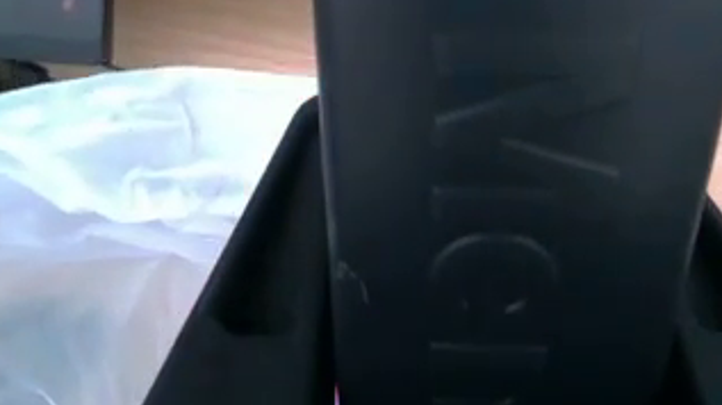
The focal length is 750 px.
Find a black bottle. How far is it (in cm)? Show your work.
Position in the image: (524, 73)
Endpoints: (322, 122), (718, 122)
Size in pixels = 718 − 322 = 396 px
Physical size ≈ 3.3 cm
Depth = focal length × physical size / size in pixels = 750 × 3.3 / 396 = 6.2 cm
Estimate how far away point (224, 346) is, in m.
0.077
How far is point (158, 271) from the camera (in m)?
0.305
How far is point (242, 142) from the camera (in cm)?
26.8
